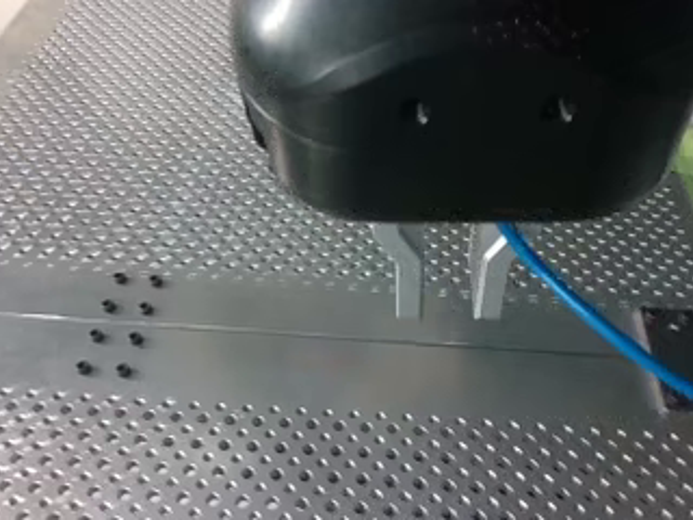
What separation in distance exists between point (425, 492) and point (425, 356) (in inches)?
4.47

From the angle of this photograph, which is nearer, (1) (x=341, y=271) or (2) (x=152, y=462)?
(2) (x=152, y=462)

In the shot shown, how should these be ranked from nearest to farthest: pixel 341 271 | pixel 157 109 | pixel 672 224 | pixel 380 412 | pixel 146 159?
pixel 380 412, pixel 341 271, pixel 672 224, pixel 146 159, pixel 157 109

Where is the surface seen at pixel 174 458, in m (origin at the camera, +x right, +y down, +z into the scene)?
(-0.120, 0.139, 0.470)

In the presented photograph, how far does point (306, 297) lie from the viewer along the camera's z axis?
22.31 inches

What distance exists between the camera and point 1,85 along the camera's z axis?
77.2cm

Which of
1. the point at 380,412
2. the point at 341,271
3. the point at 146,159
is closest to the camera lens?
the point at 380,412

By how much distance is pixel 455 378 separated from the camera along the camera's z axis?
511mm

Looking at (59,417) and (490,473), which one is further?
(59,417)

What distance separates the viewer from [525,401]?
49.6 centimetres

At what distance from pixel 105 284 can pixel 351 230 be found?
0.719 ft

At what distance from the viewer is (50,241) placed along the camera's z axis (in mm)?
611

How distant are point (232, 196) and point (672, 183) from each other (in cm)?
45.0

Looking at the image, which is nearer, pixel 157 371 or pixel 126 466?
pixel 126 466

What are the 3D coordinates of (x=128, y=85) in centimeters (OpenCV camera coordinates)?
(-24.4, -19.6, 77.3)

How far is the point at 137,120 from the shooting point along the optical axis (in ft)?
2.401

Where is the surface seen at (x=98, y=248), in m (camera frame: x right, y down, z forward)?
(-0.219, -0.010, 0.606)

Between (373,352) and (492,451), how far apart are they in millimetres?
122

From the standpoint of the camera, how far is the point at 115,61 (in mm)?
807

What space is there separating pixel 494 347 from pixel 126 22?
2.092ft

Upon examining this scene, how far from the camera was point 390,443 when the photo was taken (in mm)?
475

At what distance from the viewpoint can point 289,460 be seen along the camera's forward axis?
46.7cm

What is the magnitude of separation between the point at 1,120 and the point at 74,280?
25.8cm
